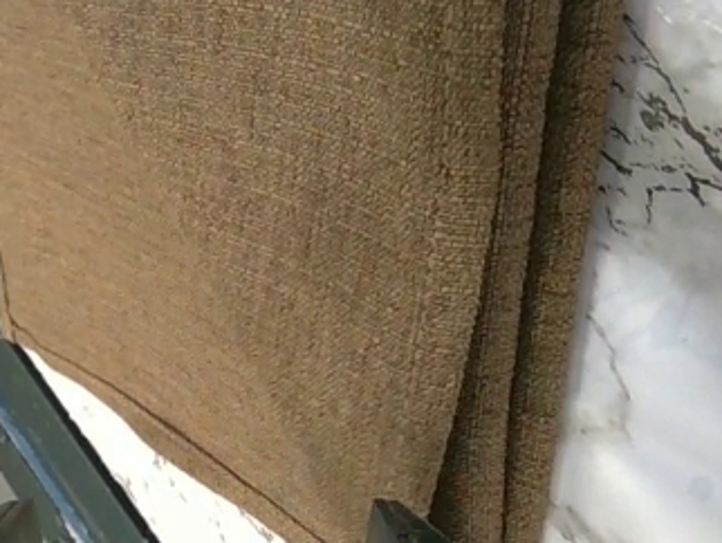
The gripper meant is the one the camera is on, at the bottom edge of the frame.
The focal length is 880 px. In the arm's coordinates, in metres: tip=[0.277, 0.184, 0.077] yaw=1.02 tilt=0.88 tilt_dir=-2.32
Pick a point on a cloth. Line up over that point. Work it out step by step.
Cloth: pixel (279, 113)
Spot straight below the gripper: (396, 395)
Error right in the image ≈ -0.035 m
Error up in the image ≈ 0.046 m
Image right, in the arm's axes = (cos(yaw), sin(yaw)) = (cos(1.02), sin(1.02)) = (0.523, 0.852)
Image up, in the arm's axes = (-sin(yaw), cos(yaw)) = (-0.852, 0.523)
Move = error right × image right + error up × image up = -0.035 × (0.523, 0.852) + 0.046 × (-0.852, 0.523) = (-0.057, -0.006) m
Goal = tip + move = (0.277, 0.184) + (-0.057, -0.006) = (0.220, 0.178) m
Length of the move = √((-0.057)² + (-0.006)²) = 0.057 m
Lined up before the move (within 0.02 m)? 0.057 ≥ 0.02, so no
